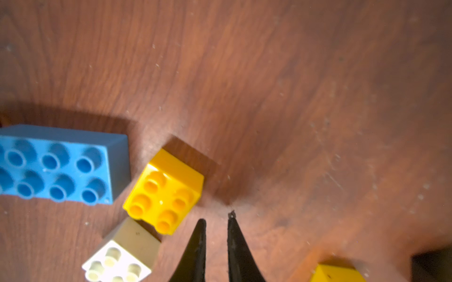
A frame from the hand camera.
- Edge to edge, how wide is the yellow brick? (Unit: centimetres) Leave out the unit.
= 3.0
